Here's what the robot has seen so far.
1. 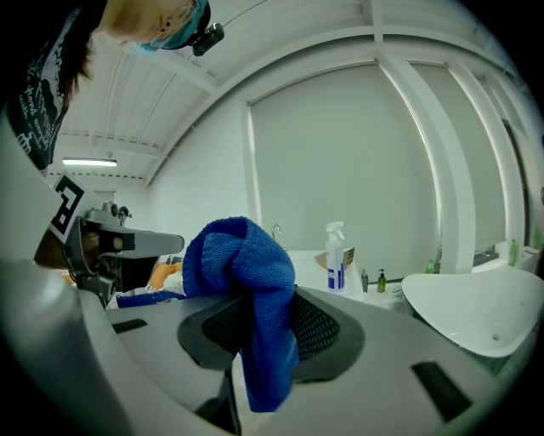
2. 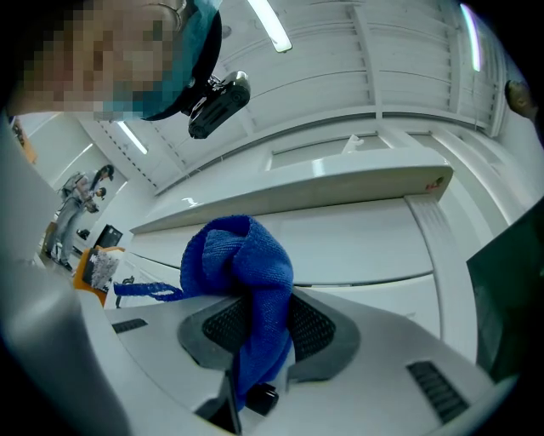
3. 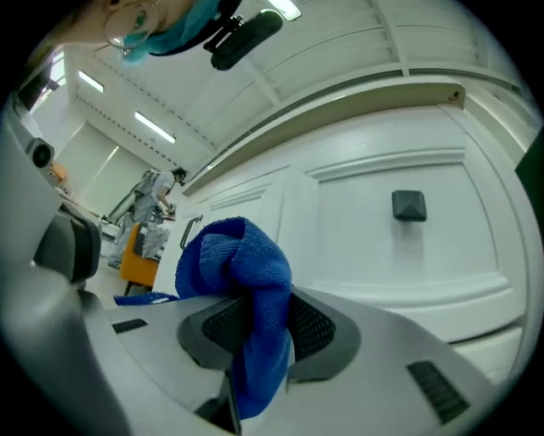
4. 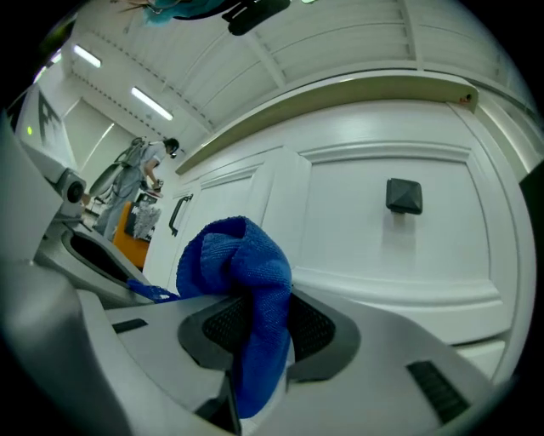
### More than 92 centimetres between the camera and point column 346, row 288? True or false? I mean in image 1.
False.

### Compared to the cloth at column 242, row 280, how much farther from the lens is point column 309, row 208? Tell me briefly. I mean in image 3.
I'd say 7 centimetres.

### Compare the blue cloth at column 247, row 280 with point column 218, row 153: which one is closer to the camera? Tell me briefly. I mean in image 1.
The blue cloth at column 247, row 280 is the nearer one.

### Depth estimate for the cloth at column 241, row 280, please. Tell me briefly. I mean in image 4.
Maybe 8 centimetres.

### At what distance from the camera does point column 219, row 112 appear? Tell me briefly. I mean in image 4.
I'd estimate 219 centimetres.

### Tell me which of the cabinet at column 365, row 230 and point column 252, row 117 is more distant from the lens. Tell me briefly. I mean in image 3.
The farther one is point column 252, row 117.

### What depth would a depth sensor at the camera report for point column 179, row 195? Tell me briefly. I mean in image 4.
43 centimetres from the camera.

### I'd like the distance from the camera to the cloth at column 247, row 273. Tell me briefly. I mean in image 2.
8 centimetres.

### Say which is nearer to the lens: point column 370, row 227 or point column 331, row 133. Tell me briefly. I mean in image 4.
That would be point column 370, row 227.

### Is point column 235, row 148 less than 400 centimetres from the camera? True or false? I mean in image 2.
True.

